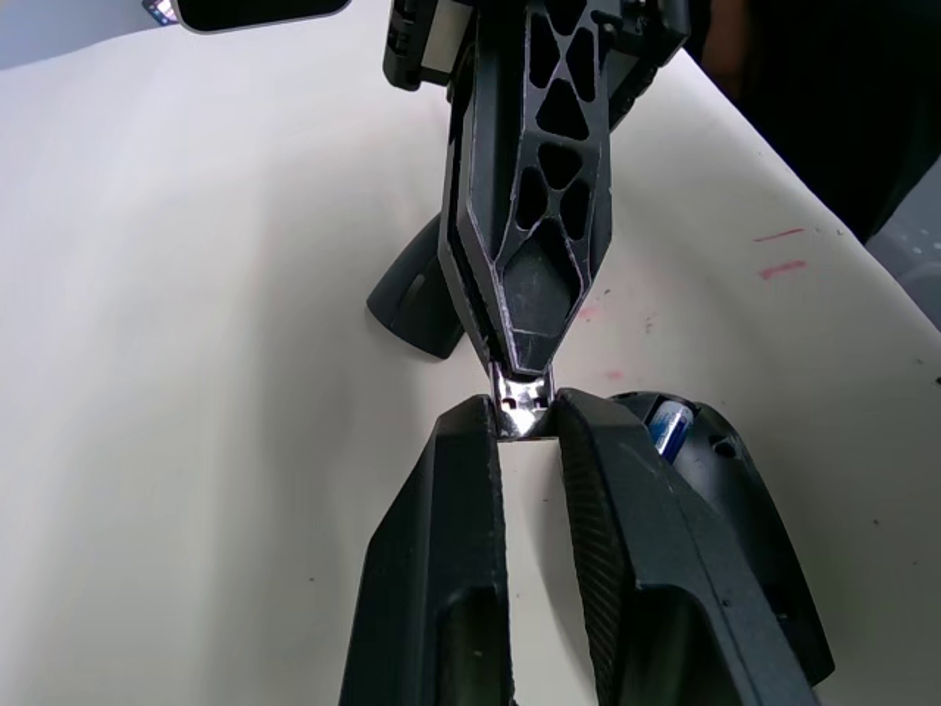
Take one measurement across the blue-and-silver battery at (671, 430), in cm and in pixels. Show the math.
Actual size ≈ 1.2 cm
Opposite edges: (652, 421), (686, 438)
Apparent size = √((686 − 652)² + (438 − 421)²) = 38 px
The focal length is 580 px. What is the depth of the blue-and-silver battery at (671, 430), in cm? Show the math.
Distance = focal length × actual size / apparent size = 580 × 1.2 / 38 = 18.3 cm
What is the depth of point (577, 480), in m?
0.08
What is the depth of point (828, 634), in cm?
16.5
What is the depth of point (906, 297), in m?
0.23
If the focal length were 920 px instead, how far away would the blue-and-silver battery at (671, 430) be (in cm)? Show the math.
Distance = focal length × actual size / apparent size = 920 × 1.2 / 38 = 29.1 cm
